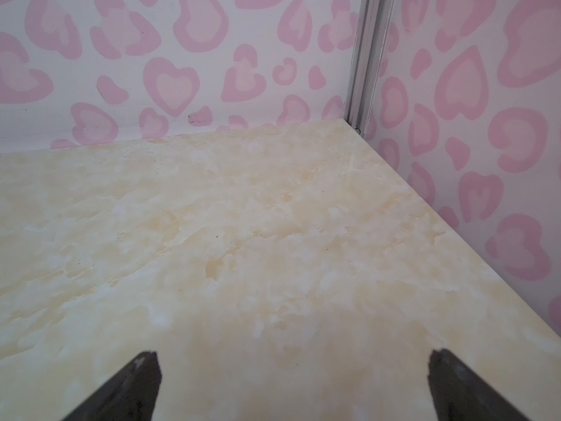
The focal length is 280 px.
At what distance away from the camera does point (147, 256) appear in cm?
25.3

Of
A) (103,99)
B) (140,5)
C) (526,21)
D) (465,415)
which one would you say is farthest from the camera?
(103,99)

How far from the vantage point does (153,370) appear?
95mm

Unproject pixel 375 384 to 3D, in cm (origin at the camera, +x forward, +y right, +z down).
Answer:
(18.0, 6.3, 10.6)

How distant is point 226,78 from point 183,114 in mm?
84

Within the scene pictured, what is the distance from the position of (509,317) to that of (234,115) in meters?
0.418

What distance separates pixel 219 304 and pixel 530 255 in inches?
12.00

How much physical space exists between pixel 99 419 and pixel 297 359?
0.466 feet

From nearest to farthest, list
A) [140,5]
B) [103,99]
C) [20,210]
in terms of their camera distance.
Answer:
1. [20,210]
2. [140,5]
3. [103,99]

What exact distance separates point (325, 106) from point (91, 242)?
0.395 m

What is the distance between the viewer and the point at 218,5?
0.367m

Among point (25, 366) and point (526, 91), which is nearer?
point (25, 366)

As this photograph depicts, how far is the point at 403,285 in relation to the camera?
0.235 meters

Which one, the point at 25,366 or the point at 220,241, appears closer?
the point at 25,366

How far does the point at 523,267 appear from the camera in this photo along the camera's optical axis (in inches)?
10.95

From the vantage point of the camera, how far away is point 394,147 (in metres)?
0.439

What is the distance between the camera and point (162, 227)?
0.918ft

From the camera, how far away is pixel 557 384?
0.590 feet

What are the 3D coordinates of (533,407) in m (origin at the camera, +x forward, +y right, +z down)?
(0.170, 0.161, 0.117)

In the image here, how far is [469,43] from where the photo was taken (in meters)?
0.297

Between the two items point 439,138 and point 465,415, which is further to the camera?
point 439,138

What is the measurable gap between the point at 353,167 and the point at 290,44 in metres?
0.204

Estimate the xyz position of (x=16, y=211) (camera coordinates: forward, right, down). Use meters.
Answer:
(0.293, -0.268, 0.001)
